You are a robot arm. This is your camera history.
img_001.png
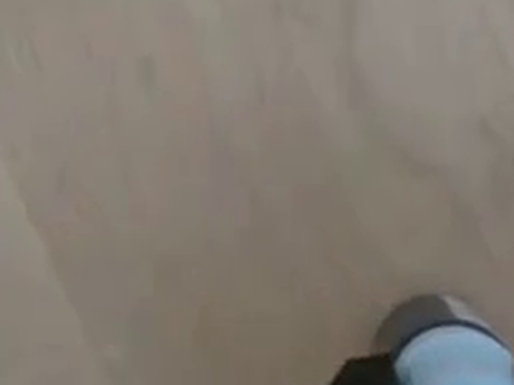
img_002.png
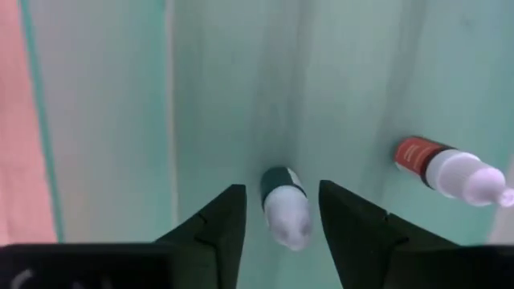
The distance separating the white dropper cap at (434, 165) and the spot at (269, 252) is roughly 9 centimeters.
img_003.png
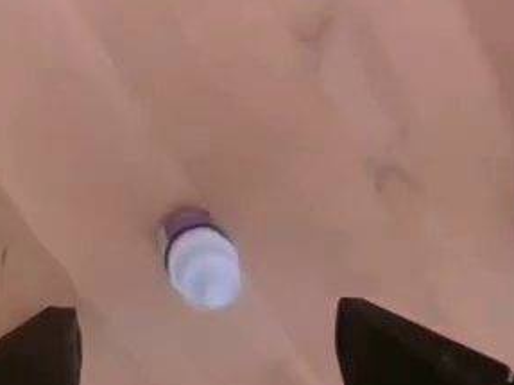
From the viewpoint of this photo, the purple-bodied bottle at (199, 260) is 14 centimeters away.
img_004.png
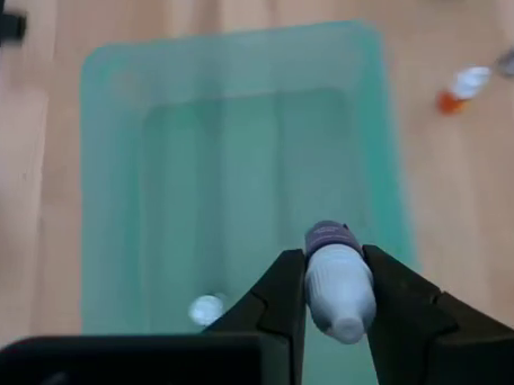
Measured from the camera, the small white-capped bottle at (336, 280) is 8 centimeters away.
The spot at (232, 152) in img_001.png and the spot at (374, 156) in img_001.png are 2 centimeters apart.
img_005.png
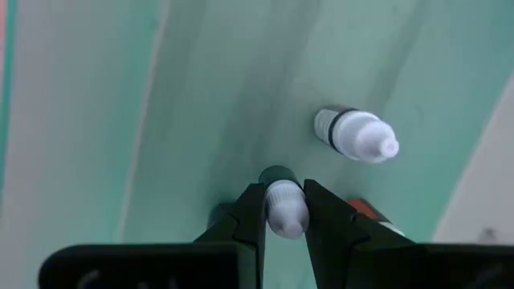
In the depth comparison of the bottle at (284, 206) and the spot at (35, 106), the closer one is the bottle at (284, 206).
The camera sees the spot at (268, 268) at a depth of 14 centimeters.
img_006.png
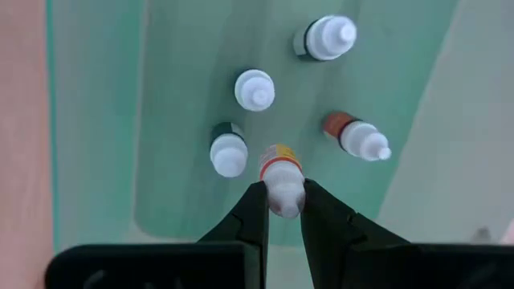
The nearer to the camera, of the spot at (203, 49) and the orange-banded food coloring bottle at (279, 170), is the orange-banded food coloring bottle at (279, 170).
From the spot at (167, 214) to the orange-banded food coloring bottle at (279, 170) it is 10 centimeters.
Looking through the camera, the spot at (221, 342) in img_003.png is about 19 centimeters away.
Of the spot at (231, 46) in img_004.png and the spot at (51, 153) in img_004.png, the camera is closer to the spot at (231, 46) in img_004.png.
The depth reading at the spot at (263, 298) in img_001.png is 13 centimeters.
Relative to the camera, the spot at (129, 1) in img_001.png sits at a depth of 13 centimeters.
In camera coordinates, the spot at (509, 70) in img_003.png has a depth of 20 centimeters.
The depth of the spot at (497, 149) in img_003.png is 21 centimeters.
